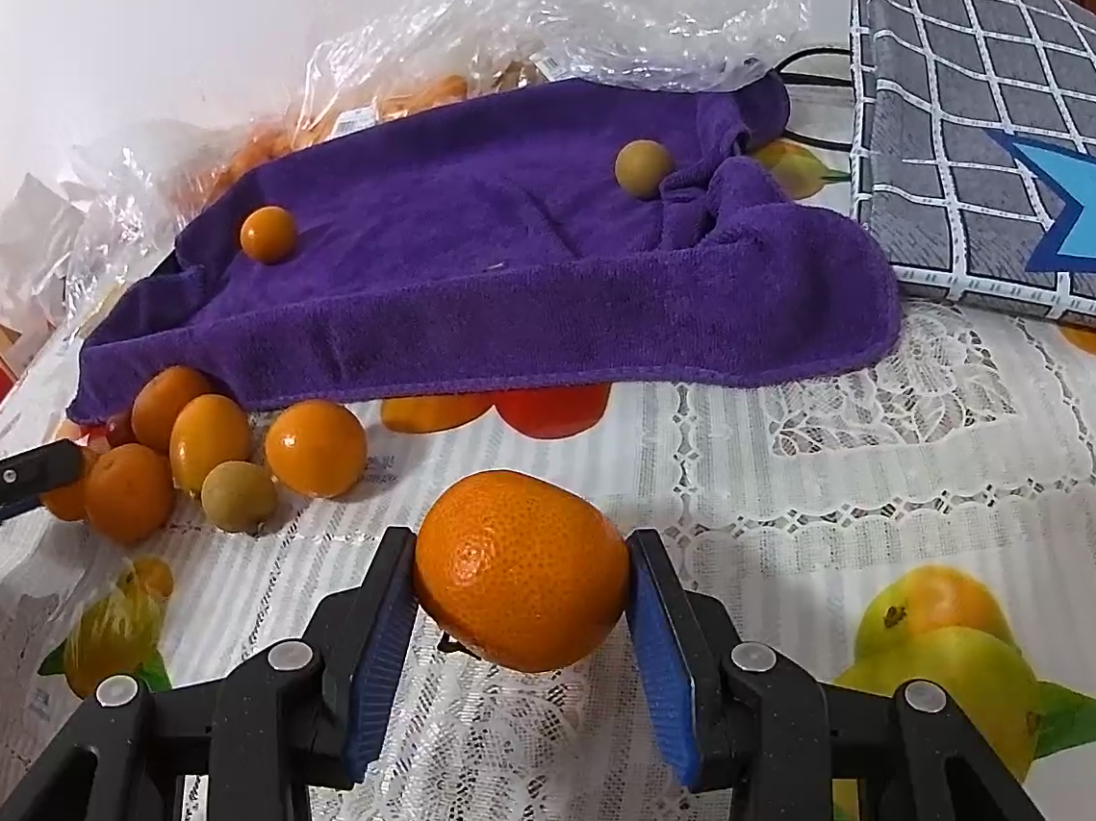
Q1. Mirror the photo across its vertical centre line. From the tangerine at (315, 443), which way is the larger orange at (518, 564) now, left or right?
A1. left

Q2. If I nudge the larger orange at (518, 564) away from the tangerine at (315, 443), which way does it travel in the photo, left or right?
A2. right

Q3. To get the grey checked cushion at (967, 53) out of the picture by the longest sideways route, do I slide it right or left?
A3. left

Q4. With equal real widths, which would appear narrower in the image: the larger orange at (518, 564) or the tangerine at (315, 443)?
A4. the tangerine

